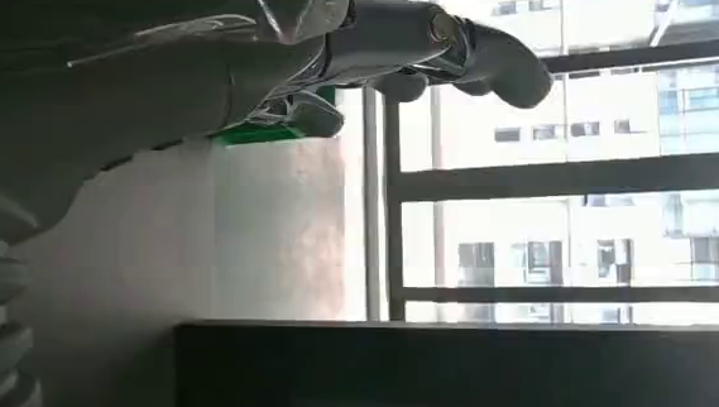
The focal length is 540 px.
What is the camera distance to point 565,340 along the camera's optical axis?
290mm

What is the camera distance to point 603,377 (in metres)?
0.280

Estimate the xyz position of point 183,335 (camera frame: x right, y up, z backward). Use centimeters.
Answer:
(-12.2, -9.3, -38.9)

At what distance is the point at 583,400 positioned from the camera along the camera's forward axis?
28.2 cm

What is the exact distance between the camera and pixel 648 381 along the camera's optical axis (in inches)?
10.67

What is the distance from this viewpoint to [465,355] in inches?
12.23

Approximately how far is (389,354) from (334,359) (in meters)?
0.038

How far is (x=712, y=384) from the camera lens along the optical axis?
0.851 ft

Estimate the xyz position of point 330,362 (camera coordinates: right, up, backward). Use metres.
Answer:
(-0.018, -0.101, -0.344)

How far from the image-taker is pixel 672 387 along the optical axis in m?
0.266

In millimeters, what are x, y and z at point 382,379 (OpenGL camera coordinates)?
(14, -109, -329)

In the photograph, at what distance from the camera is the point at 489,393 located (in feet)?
0.992

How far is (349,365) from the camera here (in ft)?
1.111
